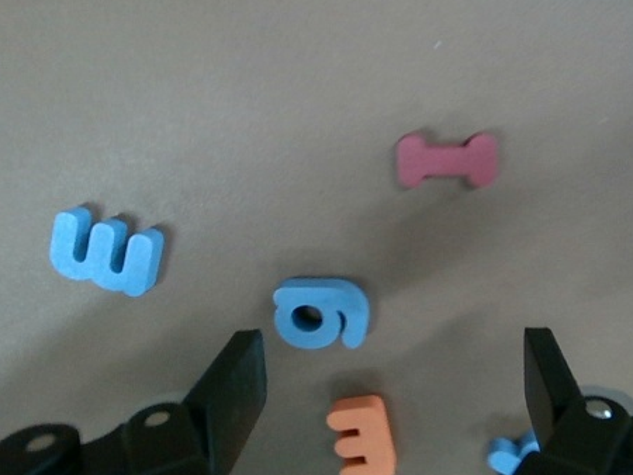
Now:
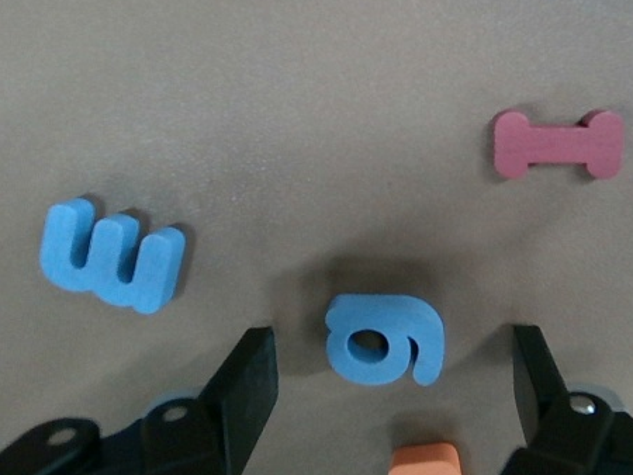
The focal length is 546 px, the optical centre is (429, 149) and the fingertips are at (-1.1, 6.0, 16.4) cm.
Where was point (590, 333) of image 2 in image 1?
[481, 302]
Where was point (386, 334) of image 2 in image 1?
[321, 308]
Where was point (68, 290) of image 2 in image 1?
[72, 279]
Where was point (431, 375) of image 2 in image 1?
[356, 340]
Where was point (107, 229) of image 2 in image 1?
[102, 231]
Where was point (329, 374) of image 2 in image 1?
[277, 340]
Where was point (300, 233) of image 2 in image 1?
[254, 231]
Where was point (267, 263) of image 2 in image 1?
[229, 254]
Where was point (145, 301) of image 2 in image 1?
[133, 286]
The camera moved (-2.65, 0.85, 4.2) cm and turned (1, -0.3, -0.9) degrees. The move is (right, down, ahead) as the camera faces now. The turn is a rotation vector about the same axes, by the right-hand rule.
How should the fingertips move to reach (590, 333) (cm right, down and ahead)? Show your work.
Same point in image 1: (481, 302)
Lens distortion: small
Without the rotation = (481, 302) rotated by (-1, 0.3, 0.9) degrees = (482, 313)
Disparity in x = 482 - 590 = -108 px
Pixels from centre = 482 - 429 = 53 px
Depth = (focal length · move right - pixels from centre · move ahead) / disparity = (546 · (-2.65) - 53 · 4.2) / (-108) = (-1446.9 - 222.6) / (-108) = -1669.5 / (-108) = 15.5 cm
Right of the camera = (x - centre x) · depth / focal length = (590 - 429) · 15.5 / 546 = 4.6 cm
Down from the camera = (y - centre y) · depth / focal length = (333 - 149) · 15.5 / 546 = 5.2 cm
Offset = (right, down, depth) - fingertips = (4.6, 5.2, 15.5) - (-1.1, 6.0, 16.4) = (5.7, -0.8, -0.9) cm
Is that point where the fingertips would close? no
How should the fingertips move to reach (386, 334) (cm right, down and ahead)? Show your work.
Same point in image 1: (321, 308)
Lens distortion: small
Without the rotation = (321, 308) rotated by (-1, 0.3, 0.9) degrees = (321, 317)
Disparity in x = 321 - 386 = -65 px
Pixels from centre = 321 - 429 = -108 px
Depth = (focal length · move right - pixels from centre · move ahead) / disparity = (546 · (-2.65) - (-108) · 4.2) / (-65) = (-1446.9 - (-453.6)) / (-65) = -993.3 / (-65) = 15.3 cm
Right of the camera = (x - centre x) · depth / focal length = (386 - 429) · 15.3 / 546 = -1.2 cm
Down from the camera = (y - centre y) · depth / focal length = (334 - 149) · 15.3 / 546 = 5.2 cm
Offset = (right, down, depth) - fingertips = (-1.2, 5.2, 15.3) - (-1.1, 6.0, 16.4) = (-0.1, -0.8, -1.1) cm
Is that point where the fingertips would close? yes
